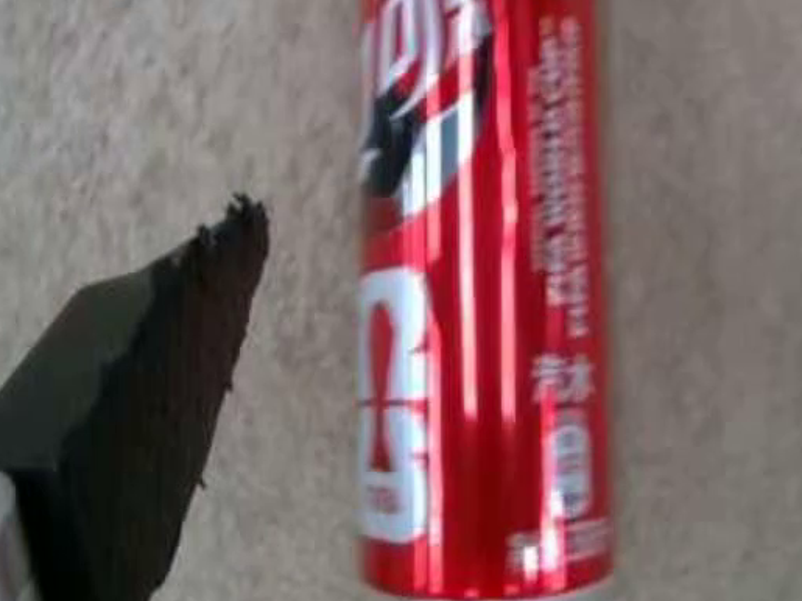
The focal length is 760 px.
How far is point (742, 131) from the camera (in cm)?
20.2
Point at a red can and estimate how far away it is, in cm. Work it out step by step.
Pixel: (483, 156)
Edge pixels: (360, 156), (600, 156)
Size in the image = 600 - 360 = 240 px
Physical size ≈ 5.2 cm
Depth = focal length · physical size / size in the image = 760 · 5.2 / 240 = 16.5 cm
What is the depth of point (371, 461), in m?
0.156
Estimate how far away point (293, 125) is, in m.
0.214
